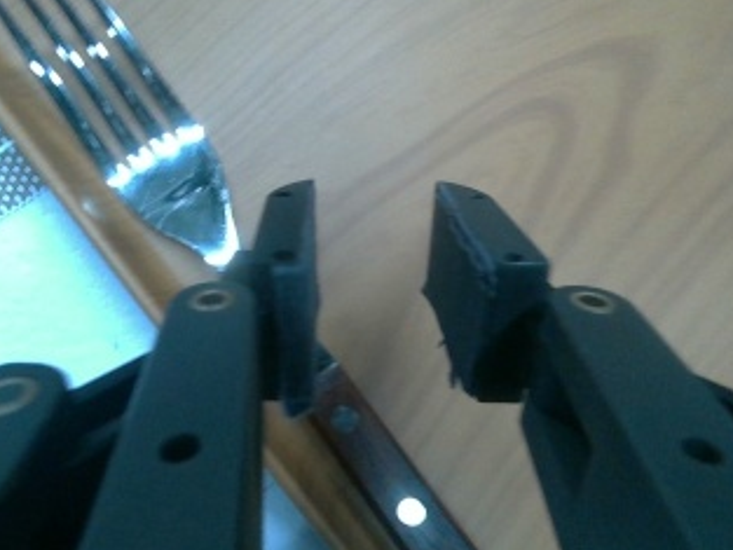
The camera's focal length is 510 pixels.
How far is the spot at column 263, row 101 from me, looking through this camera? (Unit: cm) 12.3 cm
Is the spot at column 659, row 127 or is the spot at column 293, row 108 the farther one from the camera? the spot at column 659, row 127
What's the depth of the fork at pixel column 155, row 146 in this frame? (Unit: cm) 11.5 cm
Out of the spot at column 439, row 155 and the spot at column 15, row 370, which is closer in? the spot at column 15, row 370
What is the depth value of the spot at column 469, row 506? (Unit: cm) 13.1 cm
